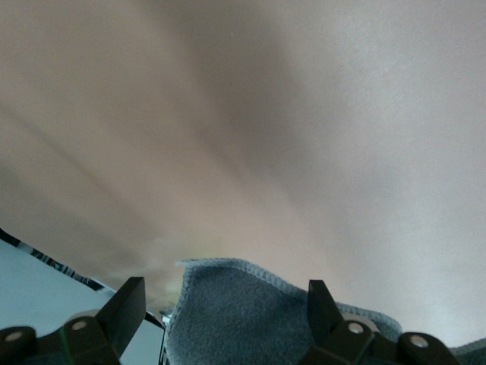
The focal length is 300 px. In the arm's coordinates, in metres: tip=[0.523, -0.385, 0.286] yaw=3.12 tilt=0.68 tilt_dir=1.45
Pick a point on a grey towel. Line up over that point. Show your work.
Grey towel: pixel (238, 315)
Where the gripper would land: (230, 269)
Error right in the image ≈ 0.007 m
Error up in the image ≈ -0.007 m
Image right, in the arm's axes = (cos(yaw), sin(yaw)) = (cos(3.12), sin(3.12)) = (-1.000, 0.022)
Image up, in the arm's axes = (-sin(yaw), cos(yaw)) = (-0.022, -1.000)
Move = error right * image right + error up * image up = 0.007 * (-1.000, 0.022) + (-0.007) * (-0.022, -1.000) = (-0.007, 0.007) m
Target = tip + move = (0.523, -0.385) + (-0.007, 0.007) = (0.516, -0.378) m
Length of the move = sqrt((-0.007)^2 + 0.007^2) = 0.010 m
Already lined up (within 0.02 m)? 0.010 < 0.02, so yes
